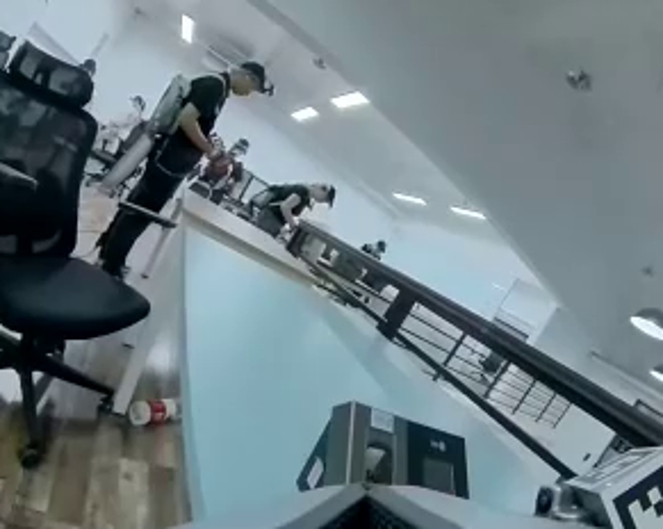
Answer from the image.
- Depth reading at pixel column 611, row 30 (feet)?
= 6.0
- How far does the camera sit from pixel column 529, row 153 (feet)?
= 10.2
- What's the depth of pixel column 128, row 311 in this frame (feet)?
= 3.2
- Pixel column 645, row 256 or pixel column 591, row 64: which one is nearer the camera?
= pixel column 591, row 64
